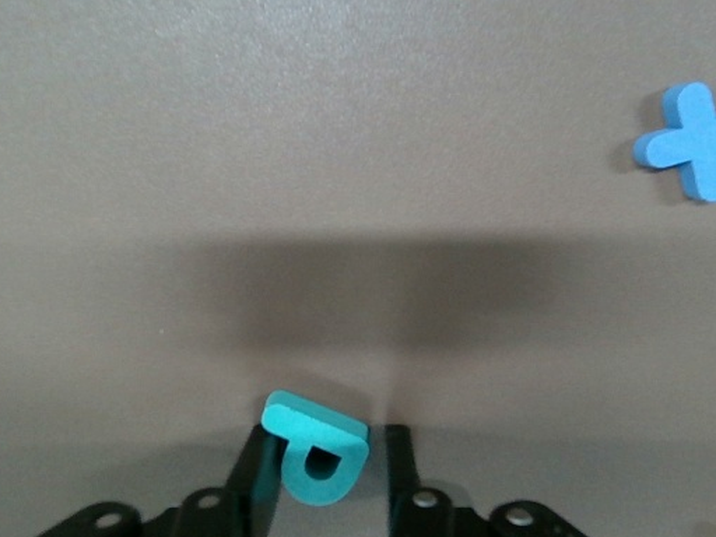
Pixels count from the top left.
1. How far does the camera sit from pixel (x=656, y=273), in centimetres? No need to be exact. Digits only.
15
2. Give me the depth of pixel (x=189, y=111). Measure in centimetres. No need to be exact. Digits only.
14
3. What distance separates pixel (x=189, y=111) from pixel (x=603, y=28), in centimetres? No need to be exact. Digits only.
11
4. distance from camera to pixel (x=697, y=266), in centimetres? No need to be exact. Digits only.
14
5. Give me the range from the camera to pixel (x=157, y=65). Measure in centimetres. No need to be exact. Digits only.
14
